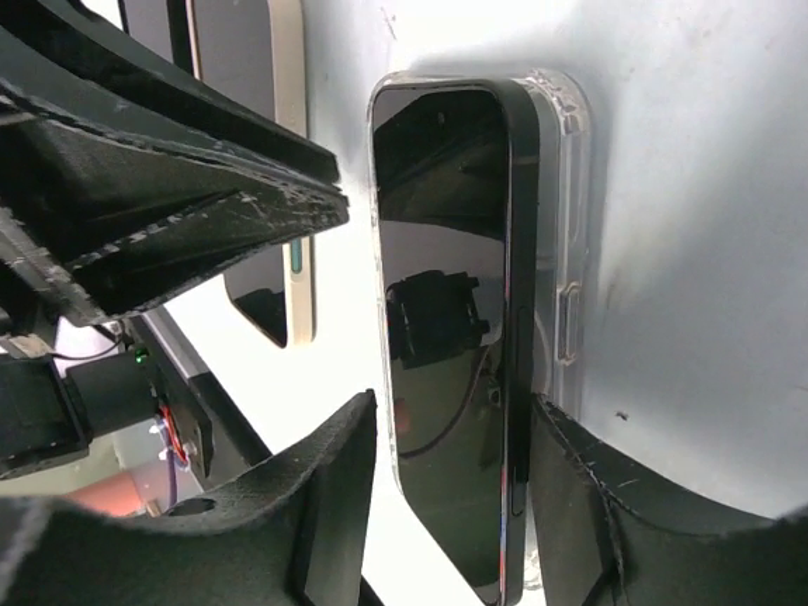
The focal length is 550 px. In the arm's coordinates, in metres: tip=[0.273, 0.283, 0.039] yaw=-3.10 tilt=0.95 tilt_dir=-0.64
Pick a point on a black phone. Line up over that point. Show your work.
Black phone: pixel (454, 141)
Where the gripper would land: (462, 398)
Offset right in the picture: about -0.002 m
Offset up in the picture: about 0.067 m
Picture right, in the arm's axes = (cos(yaw), sin(yaw)) = (cos(-3.10), sin(-3.10)) = (-0.999, -0.042)
Picture up, in the arm's axes = (-sin(yaw), cos(yaw)) = (0.042, -0.999)
Move = offset right * picture right + offset up * picture up = -0.002 * (-0.999, -0.042) + 0.067 * (0.042, -0.999) = (0.005, -0.067) m
New position = tip + move = (0.273, 0.283) + (0.005, -0.067) = (0.278, 0.216) m
Distance to move = sqrt(0.005^2 + (-0.067)^2) = 0.067 m
Lined up to begin with (within 0.02 m)? 0.067 >= 0.02, so no
